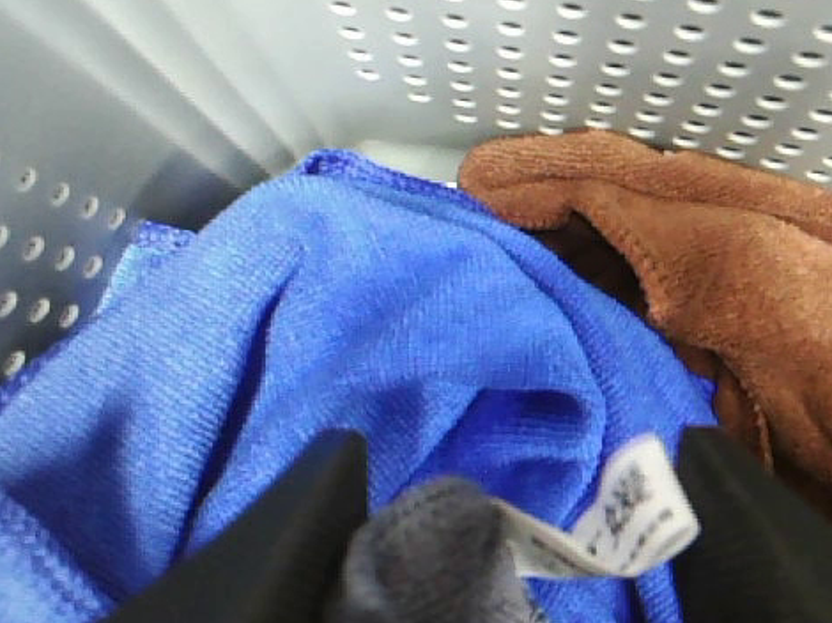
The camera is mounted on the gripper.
Would tapping the grey perforated basket at 169,36 from the left move it closer to the middle of the image?
(A) yes (B) no
A
If the camera panned left, would the grey perforated basket at 169,36's distance from the centre of the view grow?
(A) yes (B) no
B
